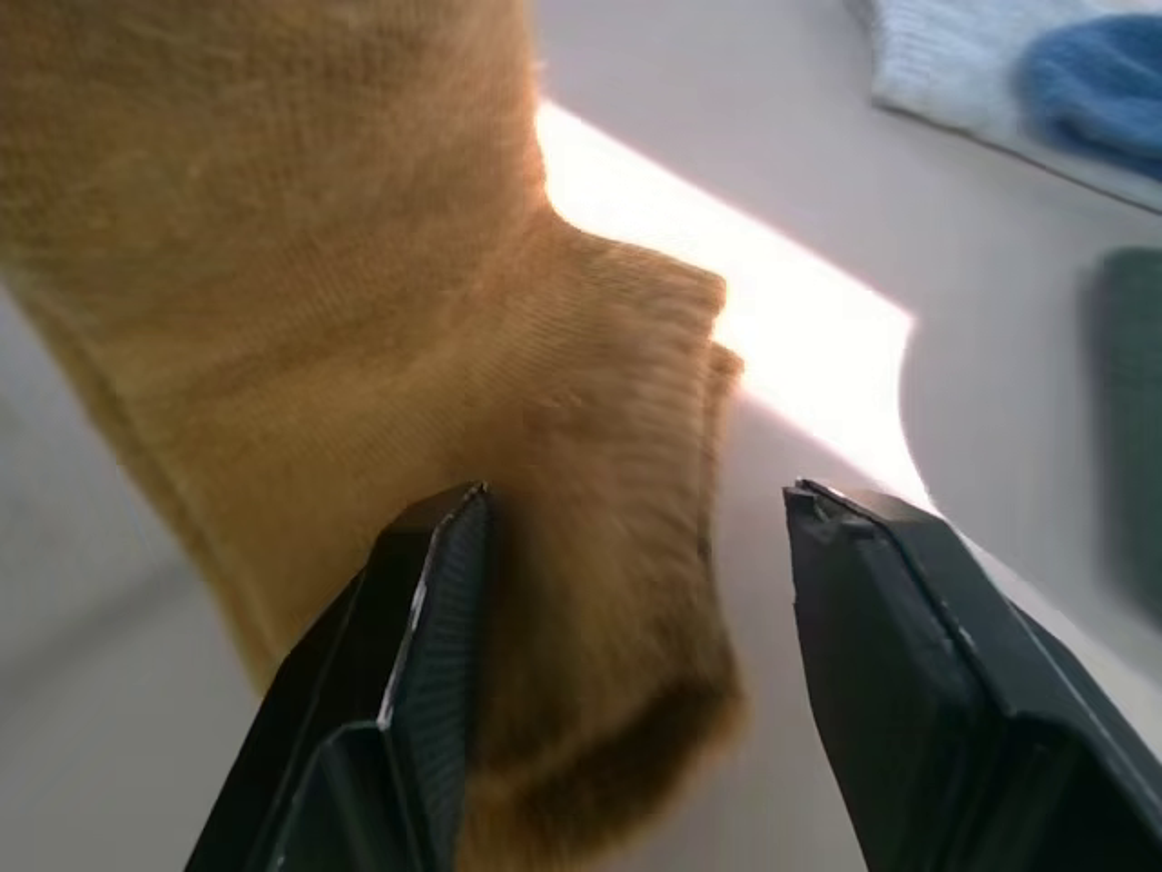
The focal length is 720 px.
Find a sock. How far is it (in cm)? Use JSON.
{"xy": [293, 262], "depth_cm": 9.2}
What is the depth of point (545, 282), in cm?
11.2
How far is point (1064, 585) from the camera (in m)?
0.131
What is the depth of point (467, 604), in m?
0.079
